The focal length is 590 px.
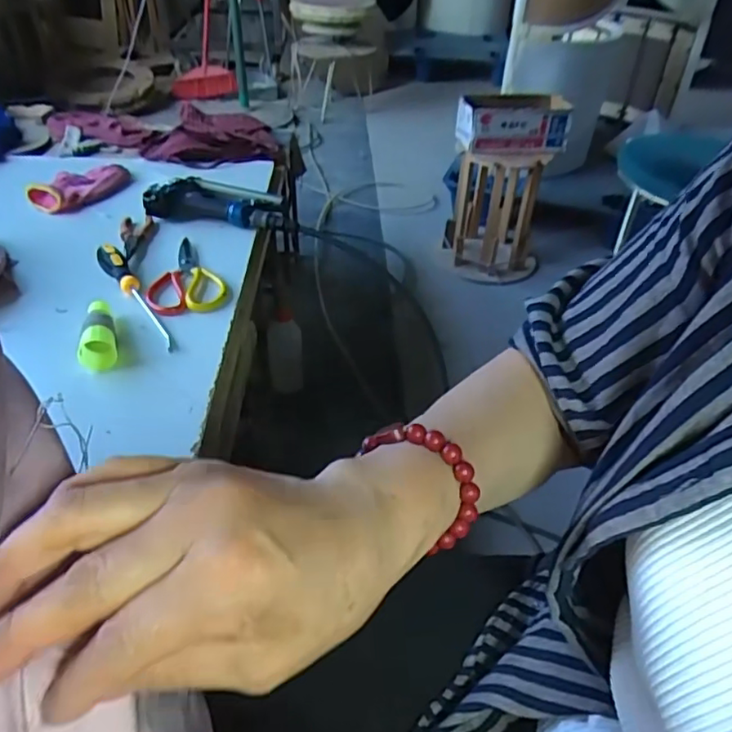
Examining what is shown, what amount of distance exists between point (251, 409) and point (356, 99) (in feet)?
4.831

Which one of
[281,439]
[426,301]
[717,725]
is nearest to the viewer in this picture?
[717,725]

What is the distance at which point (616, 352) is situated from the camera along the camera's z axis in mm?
288

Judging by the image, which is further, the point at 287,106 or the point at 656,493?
the point at 287,106

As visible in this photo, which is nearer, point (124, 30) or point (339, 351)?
point (339, 351)

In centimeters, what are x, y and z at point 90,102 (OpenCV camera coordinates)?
(-80.5, -76.9, 173.3)

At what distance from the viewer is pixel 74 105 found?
1.713 metres

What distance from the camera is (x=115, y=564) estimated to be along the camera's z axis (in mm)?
181

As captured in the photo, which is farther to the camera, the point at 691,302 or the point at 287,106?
the point at 287,106

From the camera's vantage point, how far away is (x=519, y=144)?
4.327 ft

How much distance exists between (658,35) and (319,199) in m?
1.020

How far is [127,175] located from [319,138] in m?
1.108

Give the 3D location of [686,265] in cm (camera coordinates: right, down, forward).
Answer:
(13.5, -4.2, 25.1)

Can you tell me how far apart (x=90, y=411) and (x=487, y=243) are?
1.163m

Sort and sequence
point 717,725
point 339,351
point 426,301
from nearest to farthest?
point 717,725, point 339,351, point 426,301

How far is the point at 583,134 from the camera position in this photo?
5.369ft

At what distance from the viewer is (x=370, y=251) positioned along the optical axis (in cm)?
161.4

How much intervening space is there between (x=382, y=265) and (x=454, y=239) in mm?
199

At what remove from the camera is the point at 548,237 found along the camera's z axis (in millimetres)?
1613

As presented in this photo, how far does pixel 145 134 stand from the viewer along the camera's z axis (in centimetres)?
110.6

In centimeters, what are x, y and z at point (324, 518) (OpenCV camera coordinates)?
(-1.5, 5.4, 21.2)

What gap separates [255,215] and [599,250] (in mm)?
1128

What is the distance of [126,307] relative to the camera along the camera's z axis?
2.439 feet
